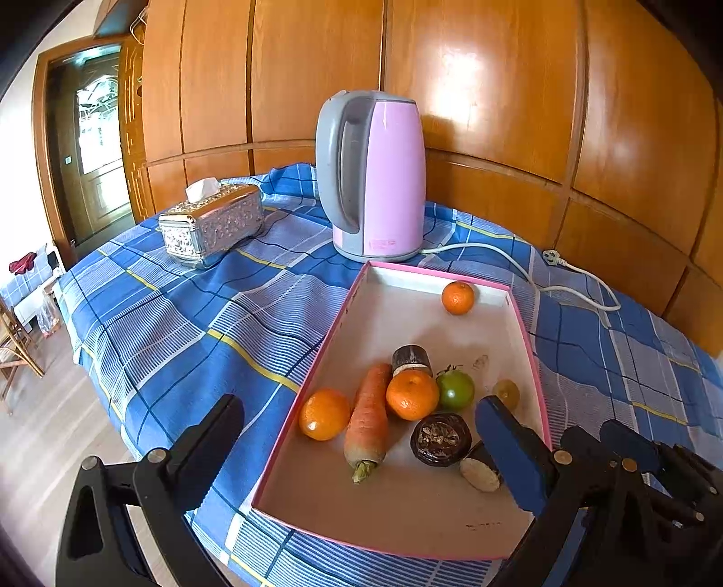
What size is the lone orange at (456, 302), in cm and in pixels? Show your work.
Real size ≈ 4.0 cm
Edge pixels: (452, 315), (464, 281)
Apparent size = √((464 - 452)² + (315 - 281)²) = 36 px
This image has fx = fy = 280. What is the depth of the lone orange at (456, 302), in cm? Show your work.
Depth = focal length × real size / apparent size = 280 × 4.0 / 36 = 31.1 cm
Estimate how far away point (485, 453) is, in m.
0.15
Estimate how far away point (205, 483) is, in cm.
6.6
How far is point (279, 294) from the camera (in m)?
0.34
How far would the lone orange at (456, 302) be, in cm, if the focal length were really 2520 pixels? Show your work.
Depth = focal length × real size / apparent size = 2520 × 4.0 / 36 = 280.0 cm
